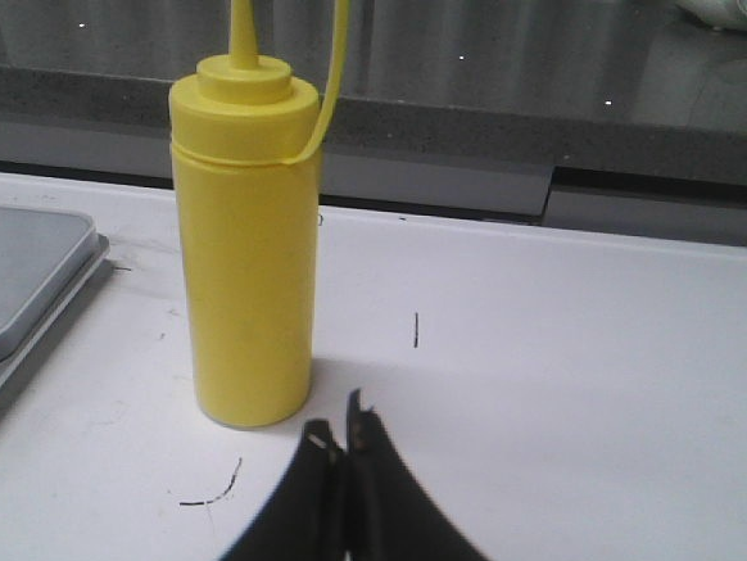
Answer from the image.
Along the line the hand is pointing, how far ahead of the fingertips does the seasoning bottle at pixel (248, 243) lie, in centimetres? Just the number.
15.3
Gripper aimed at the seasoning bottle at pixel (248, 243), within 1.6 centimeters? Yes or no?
no
